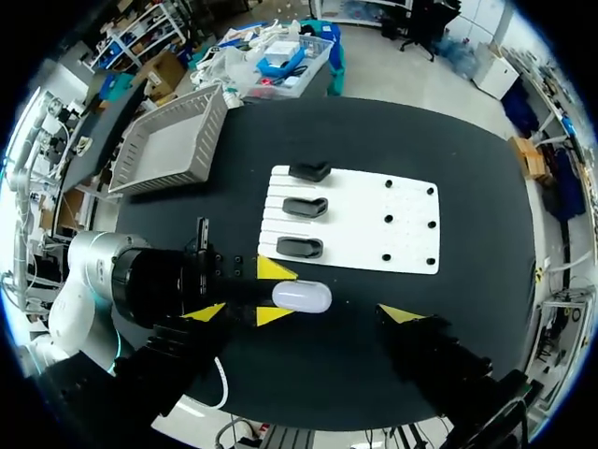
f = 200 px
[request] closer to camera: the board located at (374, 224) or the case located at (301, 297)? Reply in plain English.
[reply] Between the board located at (374, 224) and the case located at (301, 297), the one more in the foreground is the case.
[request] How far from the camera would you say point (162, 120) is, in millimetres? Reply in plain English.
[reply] The estimated depth of point (162, 120) from the camera is 391 mm.
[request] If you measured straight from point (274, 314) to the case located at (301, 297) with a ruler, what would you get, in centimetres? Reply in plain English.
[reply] The distance from point (274, 314) to the case located at (301, 297) is 3.5 cm.
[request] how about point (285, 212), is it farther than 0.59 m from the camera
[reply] No.
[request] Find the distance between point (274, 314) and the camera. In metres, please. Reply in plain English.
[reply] Looking through the camera, point (274, 314) is about 0.164 m away.
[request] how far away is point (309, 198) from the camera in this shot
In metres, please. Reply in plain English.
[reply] Point (309, 198) appears at a camera distance of 0.316 m.
